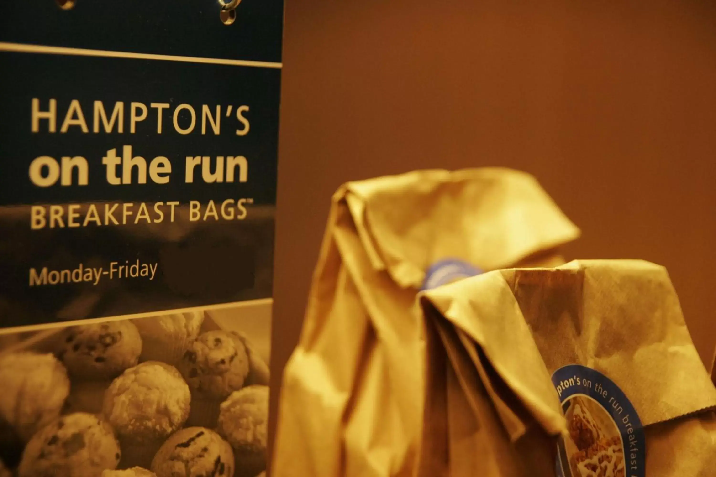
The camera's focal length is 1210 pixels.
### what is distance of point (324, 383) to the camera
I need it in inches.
Roughly 29.4 inches from the viewpoint.

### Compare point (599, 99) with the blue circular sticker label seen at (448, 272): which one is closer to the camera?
The blue circular sticker label seen at (448, 272) is nearer.

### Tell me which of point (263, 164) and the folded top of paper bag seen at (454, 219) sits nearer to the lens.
Going with point (263, 164).

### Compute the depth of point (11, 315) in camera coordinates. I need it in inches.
I'd say 22.2 inches.

